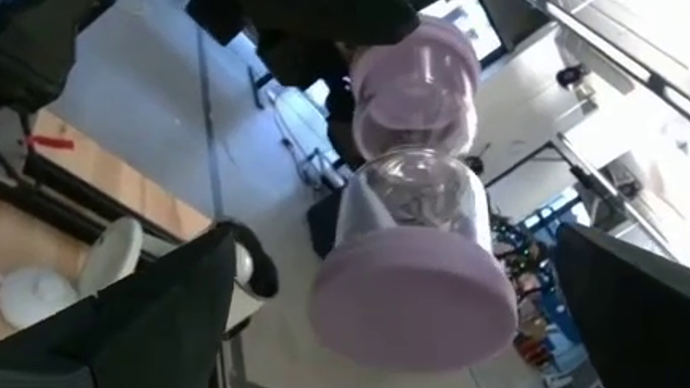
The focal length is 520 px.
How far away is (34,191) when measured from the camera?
548 mm

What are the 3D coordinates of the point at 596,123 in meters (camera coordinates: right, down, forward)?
(2.232, -0.628, 4.490)

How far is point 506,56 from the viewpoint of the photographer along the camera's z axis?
4567 millimetres

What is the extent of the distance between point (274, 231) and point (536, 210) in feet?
8.10

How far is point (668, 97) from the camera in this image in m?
3.00

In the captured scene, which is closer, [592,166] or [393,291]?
[393,291]

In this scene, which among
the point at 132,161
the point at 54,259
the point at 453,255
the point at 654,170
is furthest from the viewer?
the point at 654,170

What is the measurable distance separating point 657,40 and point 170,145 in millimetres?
3485

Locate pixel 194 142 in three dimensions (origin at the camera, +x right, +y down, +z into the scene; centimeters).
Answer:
(-86.3, -30.0, 299.1)

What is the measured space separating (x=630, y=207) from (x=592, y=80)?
46.05 inches

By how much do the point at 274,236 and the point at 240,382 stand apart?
3.801ft

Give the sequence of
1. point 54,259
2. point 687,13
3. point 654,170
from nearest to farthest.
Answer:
point 54,259
point 687,13
point 654,170

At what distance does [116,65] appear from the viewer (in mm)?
2761

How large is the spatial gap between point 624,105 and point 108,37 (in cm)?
407.3

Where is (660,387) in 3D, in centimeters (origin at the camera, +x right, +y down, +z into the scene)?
(4.7, 2.9, 7.8)

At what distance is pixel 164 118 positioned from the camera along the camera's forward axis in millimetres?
2847

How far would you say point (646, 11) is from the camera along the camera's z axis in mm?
3626

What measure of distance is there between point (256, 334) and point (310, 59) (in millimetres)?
2285

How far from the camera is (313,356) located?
2.71 meters

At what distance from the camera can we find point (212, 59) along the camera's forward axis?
4.04 m

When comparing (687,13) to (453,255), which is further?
(687,13)

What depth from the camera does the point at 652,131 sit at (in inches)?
169.84

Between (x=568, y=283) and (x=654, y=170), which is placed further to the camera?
(x=654, y=170)
